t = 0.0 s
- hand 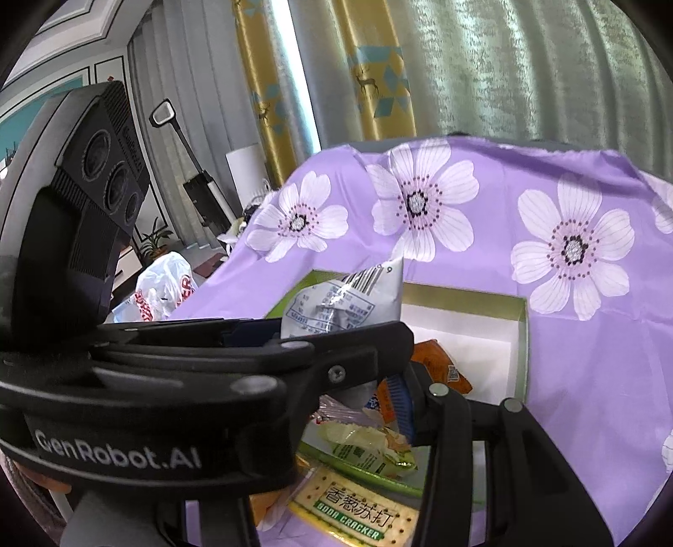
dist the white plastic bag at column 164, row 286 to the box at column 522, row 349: 89 cm
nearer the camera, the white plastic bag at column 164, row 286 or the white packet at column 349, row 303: The white packet
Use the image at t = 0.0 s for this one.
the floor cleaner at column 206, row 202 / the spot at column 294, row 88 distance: 72 cm
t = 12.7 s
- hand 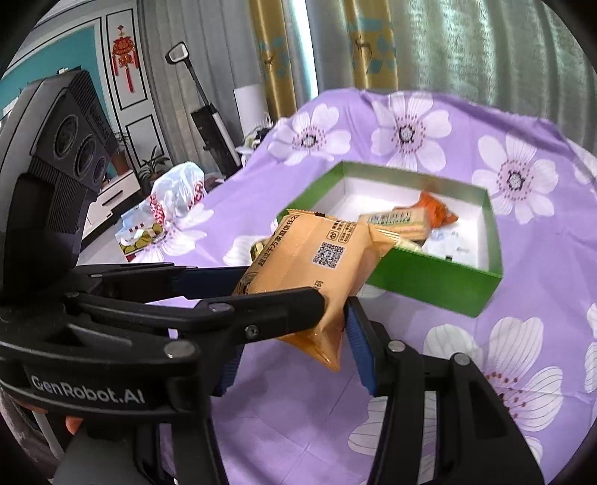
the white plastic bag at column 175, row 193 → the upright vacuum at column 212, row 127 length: 68 cm
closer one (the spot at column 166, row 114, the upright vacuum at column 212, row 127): The upright vacuum at column 212, row 127
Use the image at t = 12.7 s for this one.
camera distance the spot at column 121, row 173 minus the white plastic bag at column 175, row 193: 84 cm
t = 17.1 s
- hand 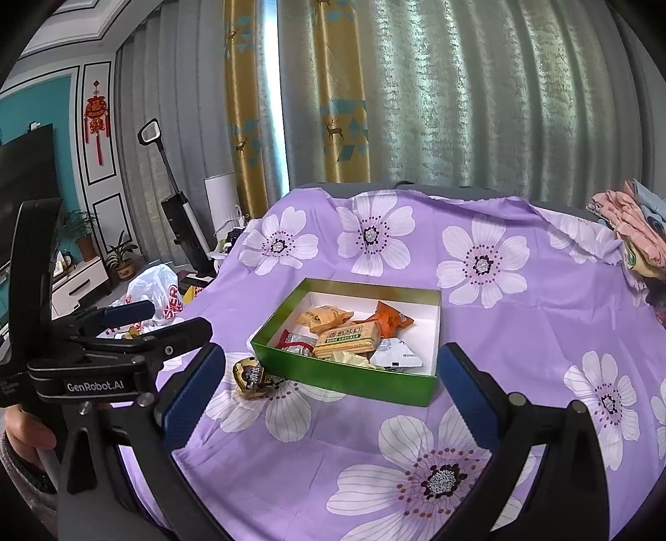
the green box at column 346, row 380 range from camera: 32 cm
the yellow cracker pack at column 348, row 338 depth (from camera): 39 cm
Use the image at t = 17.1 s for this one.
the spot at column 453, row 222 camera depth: 57 cm
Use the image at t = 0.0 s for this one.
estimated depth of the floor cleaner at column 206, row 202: 119 cm
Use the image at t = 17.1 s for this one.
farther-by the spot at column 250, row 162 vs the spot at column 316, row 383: 83 cm
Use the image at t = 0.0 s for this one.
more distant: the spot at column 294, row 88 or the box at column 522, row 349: The spot at column 294, row 88
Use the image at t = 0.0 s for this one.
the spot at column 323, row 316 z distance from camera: 10 cm
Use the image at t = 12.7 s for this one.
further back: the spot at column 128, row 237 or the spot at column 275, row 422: The spot at column 128, row 237
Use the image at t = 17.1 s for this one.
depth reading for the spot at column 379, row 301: 47 cm
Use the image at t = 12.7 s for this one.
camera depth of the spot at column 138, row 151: 173 cm
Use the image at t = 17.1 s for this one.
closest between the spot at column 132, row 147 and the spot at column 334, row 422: The spot at column 334, row 422
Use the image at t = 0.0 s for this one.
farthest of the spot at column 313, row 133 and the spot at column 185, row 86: The spot at column 185, row 86
